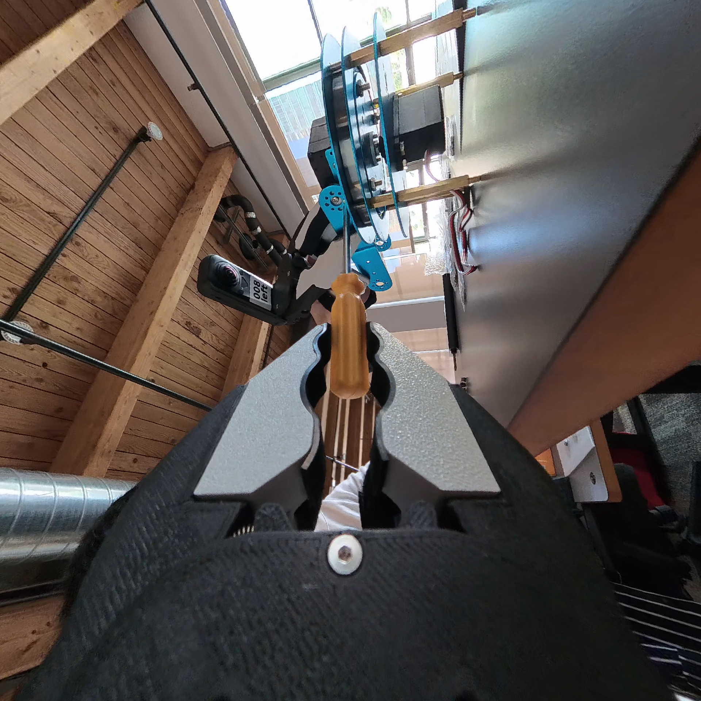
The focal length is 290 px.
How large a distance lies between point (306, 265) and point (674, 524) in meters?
1.852

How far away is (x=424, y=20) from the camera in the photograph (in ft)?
8.416

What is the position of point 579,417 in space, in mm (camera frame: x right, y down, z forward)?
(90, 26, 115)

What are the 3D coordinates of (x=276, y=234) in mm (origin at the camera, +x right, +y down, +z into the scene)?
(-1078, -1704, 4311)

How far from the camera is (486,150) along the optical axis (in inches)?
5.53

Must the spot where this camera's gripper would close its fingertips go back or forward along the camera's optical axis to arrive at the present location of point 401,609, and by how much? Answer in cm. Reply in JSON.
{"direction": "back", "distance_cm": 10.9}

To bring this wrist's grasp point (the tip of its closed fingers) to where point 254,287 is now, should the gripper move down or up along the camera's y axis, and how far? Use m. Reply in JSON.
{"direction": "up", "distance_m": 0.058}

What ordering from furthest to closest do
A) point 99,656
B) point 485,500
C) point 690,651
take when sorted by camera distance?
point 690,651
point 485,500
point 99,656

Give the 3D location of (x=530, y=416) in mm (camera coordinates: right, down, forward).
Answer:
(73, 27, 119)

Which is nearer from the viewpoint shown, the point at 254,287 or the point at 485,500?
the point at 485,500

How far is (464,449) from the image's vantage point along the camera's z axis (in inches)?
2.87

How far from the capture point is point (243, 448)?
0.073 metres

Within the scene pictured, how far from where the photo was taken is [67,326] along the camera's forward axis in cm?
193.5

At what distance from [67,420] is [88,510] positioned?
868 millimetres

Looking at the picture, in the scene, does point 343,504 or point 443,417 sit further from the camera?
point 343,504

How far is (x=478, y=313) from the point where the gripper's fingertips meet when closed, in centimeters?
11.1

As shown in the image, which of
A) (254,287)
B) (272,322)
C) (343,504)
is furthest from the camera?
(343,504)

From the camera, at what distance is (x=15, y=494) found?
1162mm

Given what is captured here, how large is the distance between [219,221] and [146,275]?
124.5 centimetres

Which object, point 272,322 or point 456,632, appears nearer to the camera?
point 456,632

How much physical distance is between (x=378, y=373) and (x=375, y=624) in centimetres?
6.8

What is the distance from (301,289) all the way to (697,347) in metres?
0.261

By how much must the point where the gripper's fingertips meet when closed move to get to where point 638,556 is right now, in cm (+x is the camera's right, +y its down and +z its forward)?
(100.7, 73.4, 87.6)

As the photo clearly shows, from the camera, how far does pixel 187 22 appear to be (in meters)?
2.459

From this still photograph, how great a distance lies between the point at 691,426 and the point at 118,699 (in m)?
2.180

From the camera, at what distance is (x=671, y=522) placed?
1227 millimetres

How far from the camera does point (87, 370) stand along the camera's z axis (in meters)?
2.033
